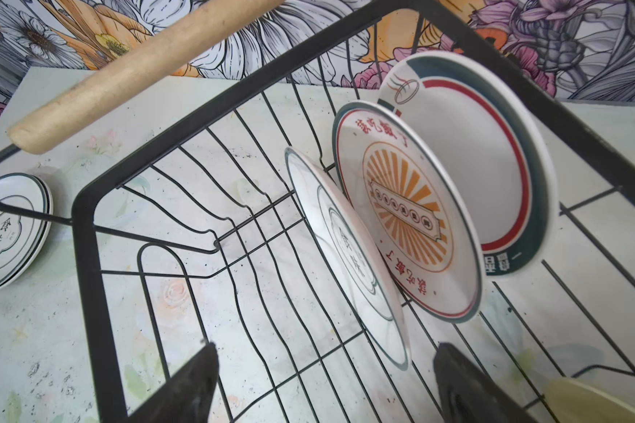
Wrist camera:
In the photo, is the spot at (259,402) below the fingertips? yes
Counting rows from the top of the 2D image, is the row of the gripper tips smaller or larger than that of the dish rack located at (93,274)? larger
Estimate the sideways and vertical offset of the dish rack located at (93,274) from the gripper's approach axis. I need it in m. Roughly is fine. 0.16 to the left and 0.02 down
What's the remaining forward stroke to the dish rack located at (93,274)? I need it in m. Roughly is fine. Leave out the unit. 0.08
